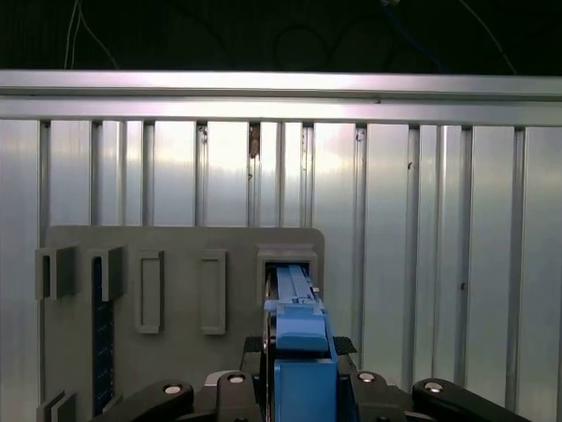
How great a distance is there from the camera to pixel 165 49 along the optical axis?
1097 millimetres

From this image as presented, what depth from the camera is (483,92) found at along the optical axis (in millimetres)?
278

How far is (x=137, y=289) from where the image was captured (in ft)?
0.862

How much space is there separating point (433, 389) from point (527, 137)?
0.820 feet

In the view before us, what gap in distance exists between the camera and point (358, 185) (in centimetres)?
28.3

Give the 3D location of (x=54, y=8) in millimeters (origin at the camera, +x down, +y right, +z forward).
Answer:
(-612, -685, 1092)

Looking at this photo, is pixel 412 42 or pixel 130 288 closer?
pixel 130 288

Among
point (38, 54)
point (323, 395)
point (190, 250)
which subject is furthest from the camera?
point (38, 54)

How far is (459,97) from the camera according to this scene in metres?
0.281

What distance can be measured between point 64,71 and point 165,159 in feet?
0.333

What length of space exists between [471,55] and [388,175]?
3.490 ft

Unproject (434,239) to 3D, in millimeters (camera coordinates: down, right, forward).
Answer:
(21, 117, 285)

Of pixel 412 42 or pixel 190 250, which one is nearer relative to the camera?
pixel 190 250

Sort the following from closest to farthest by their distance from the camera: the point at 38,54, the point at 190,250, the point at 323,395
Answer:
1. the point at 323,395
2. the point at 190,250
3. the point at 38,54

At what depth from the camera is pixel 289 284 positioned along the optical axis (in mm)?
188

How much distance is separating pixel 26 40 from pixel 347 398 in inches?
54.54

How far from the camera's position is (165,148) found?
0.913ft

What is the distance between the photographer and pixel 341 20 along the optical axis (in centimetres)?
110.1

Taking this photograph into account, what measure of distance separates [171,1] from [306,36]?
416 millimetres

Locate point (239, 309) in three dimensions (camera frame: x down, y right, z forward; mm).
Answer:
(71, -30, 270)

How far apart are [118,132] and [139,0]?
104.0cm

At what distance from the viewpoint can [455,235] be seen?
28.4 cm

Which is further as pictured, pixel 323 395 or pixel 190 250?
pixel 190 250
